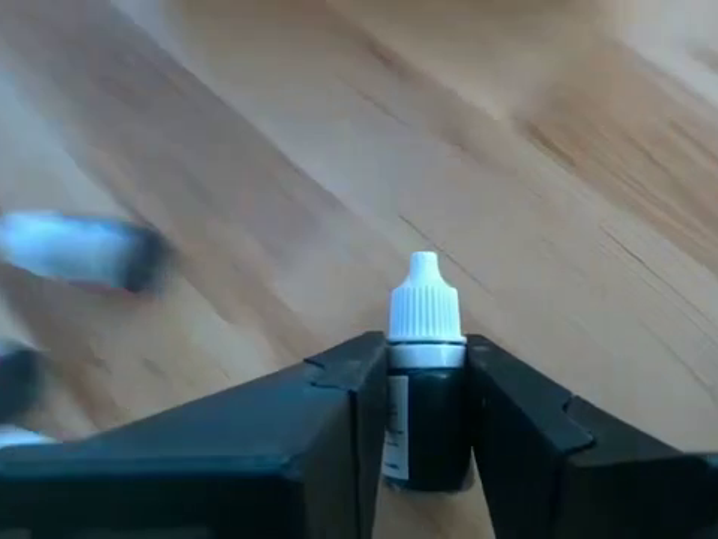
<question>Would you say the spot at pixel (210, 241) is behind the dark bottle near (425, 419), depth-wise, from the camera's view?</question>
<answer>yep</answer>
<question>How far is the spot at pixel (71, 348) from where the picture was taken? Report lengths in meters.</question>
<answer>0.143</answer>
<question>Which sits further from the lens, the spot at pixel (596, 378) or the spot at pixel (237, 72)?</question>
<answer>spot at pixel (237, 72)</answer>
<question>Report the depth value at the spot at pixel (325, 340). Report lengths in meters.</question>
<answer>0.127</answer>
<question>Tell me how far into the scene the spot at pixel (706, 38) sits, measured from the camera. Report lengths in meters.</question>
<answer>0.126</answer>
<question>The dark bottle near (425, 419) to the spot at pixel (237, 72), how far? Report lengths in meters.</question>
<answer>0.125</answer>
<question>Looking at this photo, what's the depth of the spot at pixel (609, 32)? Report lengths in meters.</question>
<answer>0.133</answer>
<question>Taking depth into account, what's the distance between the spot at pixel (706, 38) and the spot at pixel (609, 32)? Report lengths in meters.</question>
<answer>0.025</answer>
